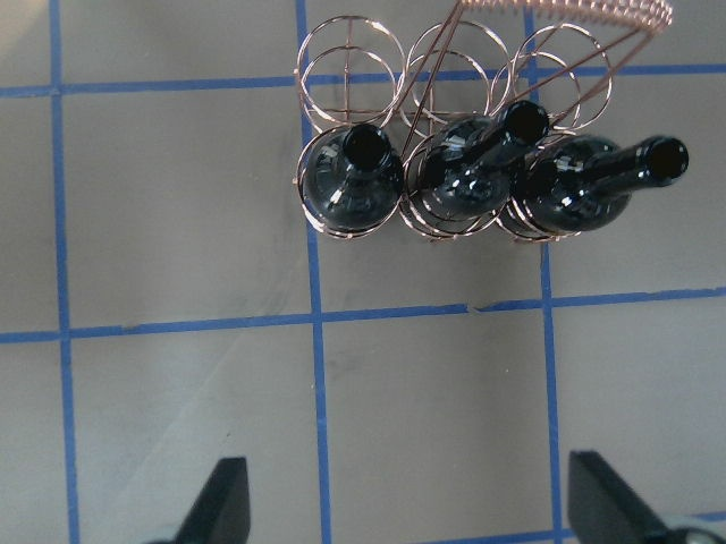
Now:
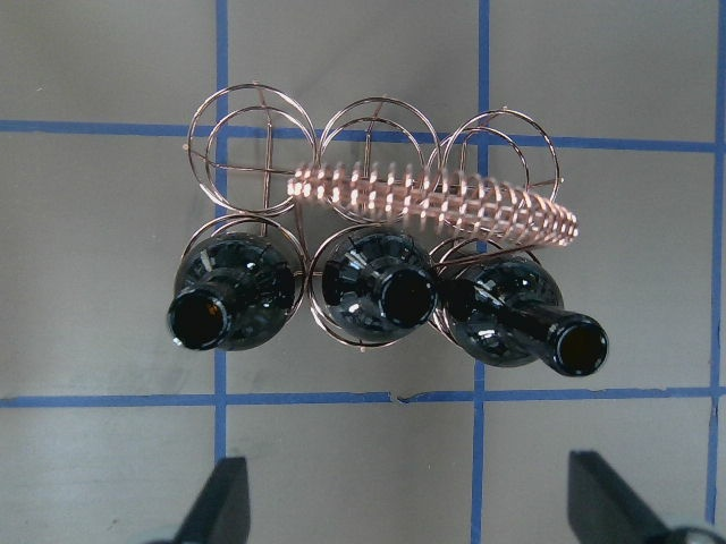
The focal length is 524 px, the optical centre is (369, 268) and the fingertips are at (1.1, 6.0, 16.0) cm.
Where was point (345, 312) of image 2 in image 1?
[449, 188]
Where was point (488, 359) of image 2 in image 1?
[570, 224]
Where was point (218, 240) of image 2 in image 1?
[335, 135]
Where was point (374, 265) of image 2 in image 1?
[472, 138]
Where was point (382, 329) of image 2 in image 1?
[478, 199]
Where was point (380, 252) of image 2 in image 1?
[473, 129]
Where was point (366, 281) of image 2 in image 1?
[470, 152]
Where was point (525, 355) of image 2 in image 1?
[606, 212]
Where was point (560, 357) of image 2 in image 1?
[651, 169]
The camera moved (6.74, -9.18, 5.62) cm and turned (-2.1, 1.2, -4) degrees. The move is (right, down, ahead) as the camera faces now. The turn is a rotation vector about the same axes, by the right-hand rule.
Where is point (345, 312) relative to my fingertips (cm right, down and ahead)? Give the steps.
Match in image 1: (449, 188)
Lens distortion: small
With the camera's turn undone = (449, 188) rotated by (2.1, -1.2, 4) degrees = (444, 174)
Parallax in y = 174 − 312 = -138 px
Pixels from centre = 174 − 268 = -94 px
Depth = (focal length × move down − pixels from centre × move ahead) / parallax = (524 × (-9.18) − (-94) × 5.62) / (-138) = (-4810.32 − (-528.28)) / (-138) = -4282.04 / (-138) = 31.0 cm
Right of the camera = (x − centre x) × depth / focal length = (345 − 369) × 31.0 / 524 = -1.4 cm
Down from the camera = (y − centre y) × depth / focal length = (312 − 268) × 31.0 / 524 = 2.6 cm
Offset = (right, down, depth) − fingertips = (-1.4, 2.6, 31.0) − (1.1, 6.0, 16.0) = (-2.5, -3.4, 15.0) cm
Would closing now pinch that exact spot? no
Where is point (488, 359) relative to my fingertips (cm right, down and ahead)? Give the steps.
Match in image 1: (570, 224)
Lens distortion: small
With the camera's turn undone = (570, 224) rotated by (2.1, -1.2, 4) degrees = (561, 219)
Parallax in y = 219 − 359 = -140 px
Pixels from centre = 219 − 268 = -49 px
Depth = (focal length × move down − pixels from centre × move ahead) / parallax = (524 × (-9.18) − (-49) × 5.62) / (-140) = (-4810.32 − (-275.38)) / (-140) = -4534.94 / (-140) = 32.4 cm
Right of the camera = (x − centre x) × depth / focal length = (488 − 369) × 32.4 / 524 = 7.4 cm
Down from the camera = (y − centre y) × depth / focal length = (359 − 268) × 32.4 / 524 = 5.6 cm
Offset = (right, down, depth) − fingertips = (7.4, 5.6, 32.4) − (1.1, 6.0, 16.0) = (6.3, -0.4, 16.4) cm
Would closing now pinch that exact spot? no
